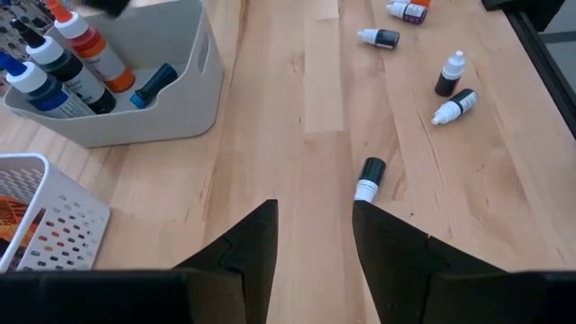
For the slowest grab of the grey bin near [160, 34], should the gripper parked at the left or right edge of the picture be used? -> right
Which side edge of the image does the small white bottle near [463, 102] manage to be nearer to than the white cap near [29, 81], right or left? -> right
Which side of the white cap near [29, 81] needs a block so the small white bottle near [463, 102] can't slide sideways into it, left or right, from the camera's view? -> right
